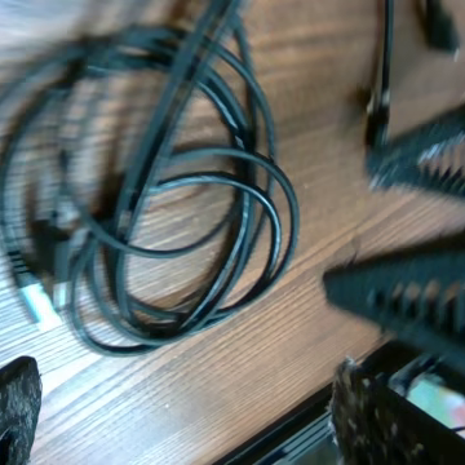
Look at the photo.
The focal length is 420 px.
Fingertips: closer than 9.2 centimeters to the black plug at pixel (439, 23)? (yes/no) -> No
